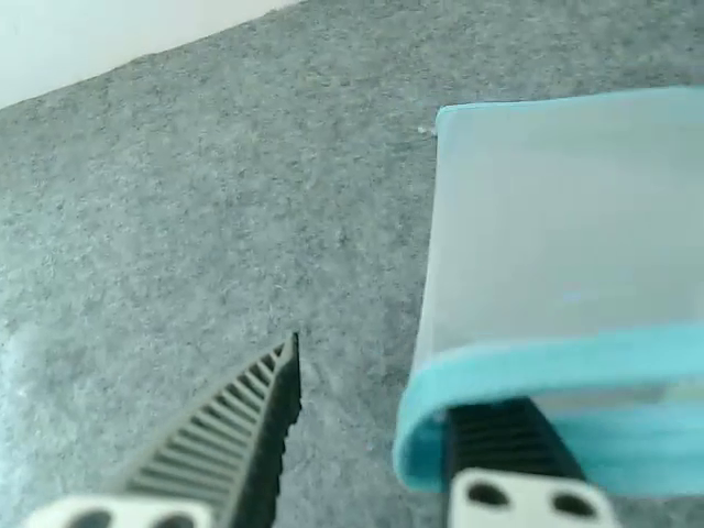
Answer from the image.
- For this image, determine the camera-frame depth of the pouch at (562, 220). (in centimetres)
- 16.6cm
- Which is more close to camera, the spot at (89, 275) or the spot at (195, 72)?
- The spot at (89, 275)
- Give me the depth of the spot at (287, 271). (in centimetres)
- 22.6cm
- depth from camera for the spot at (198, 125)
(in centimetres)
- 27.3cm
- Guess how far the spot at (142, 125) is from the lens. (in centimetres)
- 27.7cm
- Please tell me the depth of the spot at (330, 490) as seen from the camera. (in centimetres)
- 18.0cm
